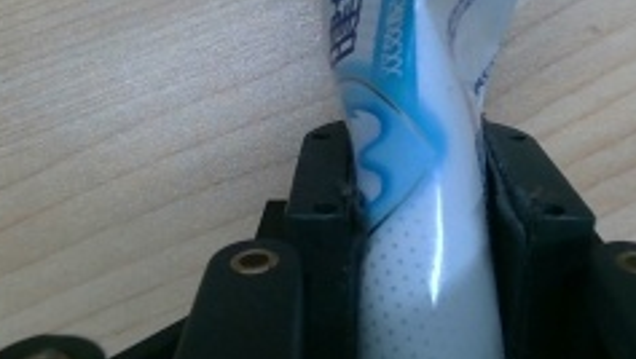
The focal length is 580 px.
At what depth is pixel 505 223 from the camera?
8.2 cm

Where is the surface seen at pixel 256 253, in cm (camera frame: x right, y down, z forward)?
(-0.8, 0.9, 7.6)

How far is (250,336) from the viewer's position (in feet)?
0.203

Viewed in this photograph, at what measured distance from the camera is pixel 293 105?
4.78 inches

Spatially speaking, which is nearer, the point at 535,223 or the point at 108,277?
the point at 535,223

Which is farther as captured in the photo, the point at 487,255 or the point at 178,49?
the point at 178,49

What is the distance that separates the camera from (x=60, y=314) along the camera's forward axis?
122mm

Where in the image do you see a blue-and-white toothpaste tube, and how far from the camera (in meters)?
(419, 68), 0.080 meters

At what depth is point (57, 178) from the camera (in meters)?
0.124

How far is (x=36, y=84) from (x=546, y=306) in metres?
0.110

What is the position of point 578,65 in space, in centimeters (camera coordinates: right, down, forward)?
(5.4, -2.4, 11.7)

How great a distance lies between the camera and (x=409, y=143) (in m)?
0.081

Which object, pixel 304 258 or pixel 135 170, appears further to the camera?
pixel 135 170

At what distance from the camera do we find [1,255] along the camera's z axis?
124 mm

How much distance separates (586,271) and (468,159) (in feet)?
0.071

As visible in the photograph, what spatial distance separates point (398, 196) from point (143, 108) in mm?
66

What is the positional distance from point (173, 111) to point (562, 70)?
0.082 m

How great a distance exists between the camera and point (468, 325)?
78 mm
